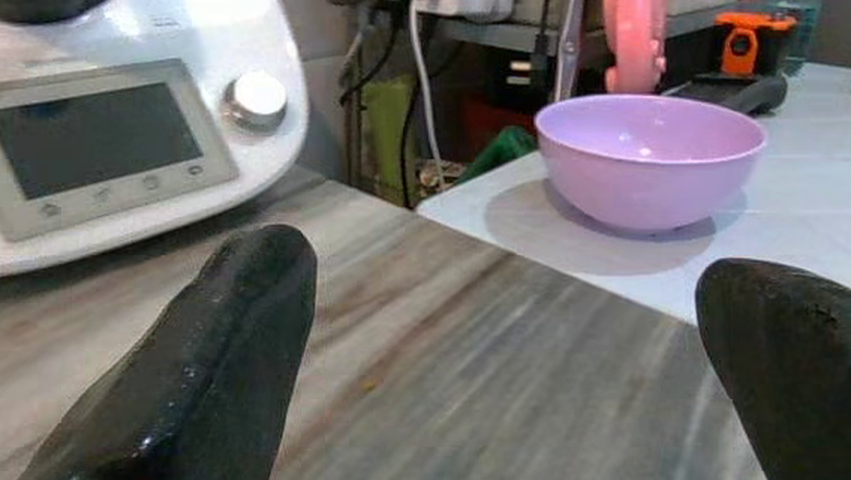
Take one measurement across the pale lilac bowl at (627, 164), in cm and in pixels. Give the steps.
Physical size ≈ 12.1 cm
Opposite edges: (547, 164), (754, 164)
Size in the image = 754 − 547 = 207 px
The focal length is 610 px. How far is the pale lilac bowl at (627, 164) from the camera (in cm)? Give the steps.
Distance = focal length × physical size ÷ size in the image = 610 × 12.1 ÷ 207 = 35.7 cm
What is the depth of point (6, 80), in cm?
31.9
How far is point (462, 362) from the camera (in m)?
0.270
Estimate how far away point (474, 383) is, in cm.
25.7
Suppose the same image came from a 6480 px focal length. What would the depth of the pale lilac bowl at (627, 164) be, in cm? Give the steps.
Distance = focal length × physical size ÷ size in the image = 6480 × 12.1 ÷ 207 = 378.8 cm
